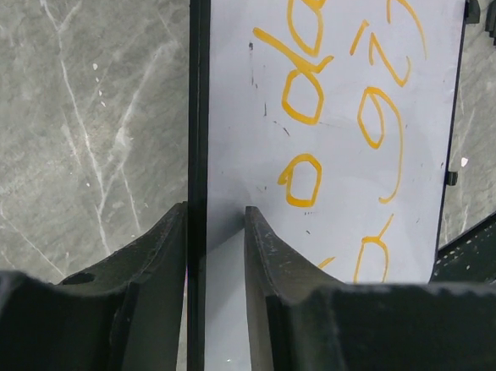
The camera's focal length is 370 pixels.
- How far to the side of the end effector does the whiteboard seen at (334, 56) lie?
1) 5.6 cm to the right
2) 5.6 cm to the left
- 1
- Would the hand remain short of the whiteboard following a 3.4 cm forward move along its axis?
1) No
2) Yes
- 2
